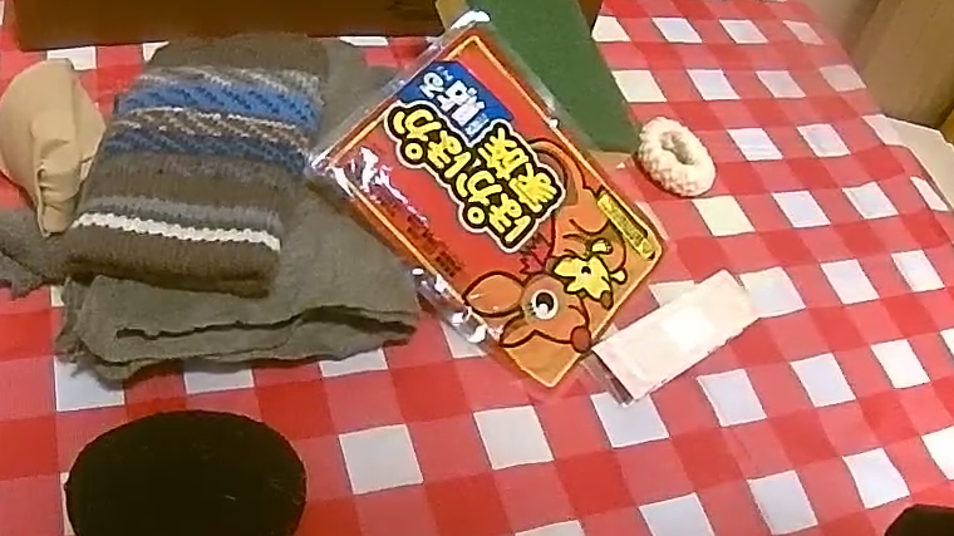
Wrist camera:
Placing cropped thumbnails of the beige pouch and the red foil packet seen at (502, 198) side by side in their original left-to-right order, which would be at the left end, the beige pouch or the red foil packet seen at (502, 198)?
the beige pouch

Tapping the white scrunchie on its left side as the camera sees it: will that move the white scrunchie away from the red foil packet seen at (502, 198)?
yes

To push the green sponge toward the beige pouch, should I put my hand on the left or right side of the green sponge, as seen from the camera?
right

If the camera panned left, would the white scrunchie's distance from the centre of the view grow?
yes

